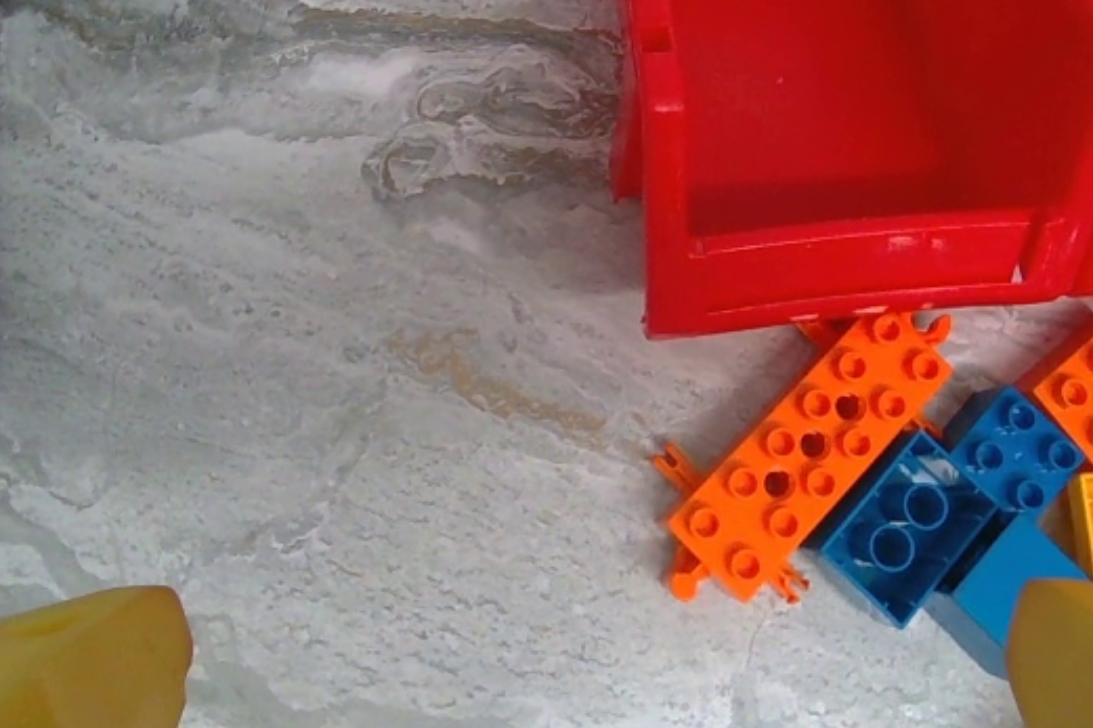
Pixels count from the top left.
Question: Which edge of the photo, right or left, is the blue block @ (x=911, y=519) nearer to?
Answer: right

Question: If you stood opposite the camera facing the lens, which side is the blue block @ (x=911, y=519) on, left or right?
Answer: left

